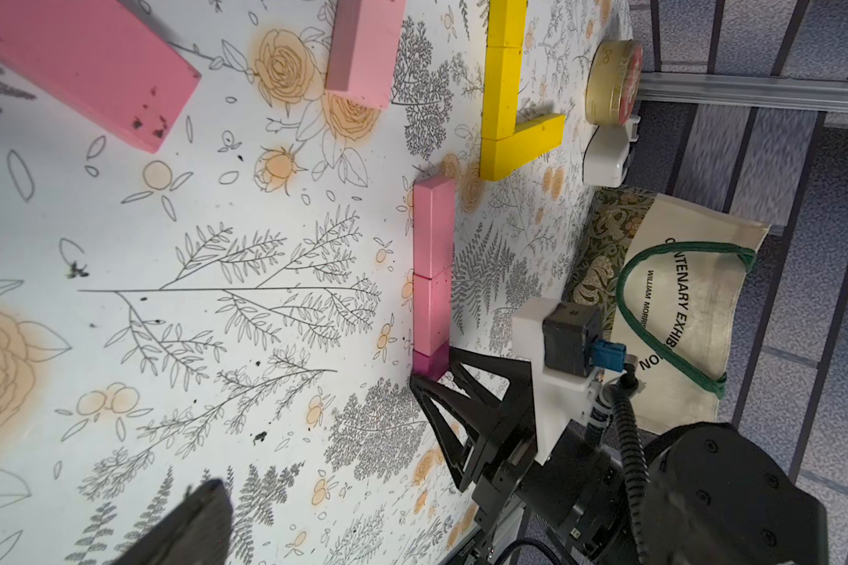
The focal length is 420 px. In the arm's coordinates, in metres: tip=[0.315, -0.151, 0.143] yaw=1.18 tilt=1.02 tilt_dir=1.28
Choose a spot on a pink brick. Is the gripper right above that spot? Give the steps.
Pink brick: pixel (435, 189)
Spot straight below the gripper: (150, 333)
Offset right in the image ≈ 0.163 m
Offset up in the image ≈ 0.019 m
Image right, in the arm's axes = (cos(yaw), sin(yaw)) = (cos(1.18), sin(1.18)) = (0.381, 0.925)
Image up, in the arm's axes = (-sin(yaw), cos(yaw)) = (-0.925, 0.381)
Move = offset right · image right + offset up · image up = 0.163 · (0.381, 0.925) + 0.019 · (-0.925, 0.381) = (0.045, 0.158) m
New position = tip + move = (0.315, -0.151) + (0.045, 0.158) = (0.360, 0.007) m
Length of the move = √(0.045² + 0.158²) = 0.164 m
Lined up (within 0.02 m)? 0.164 ≥ 0.02, so no
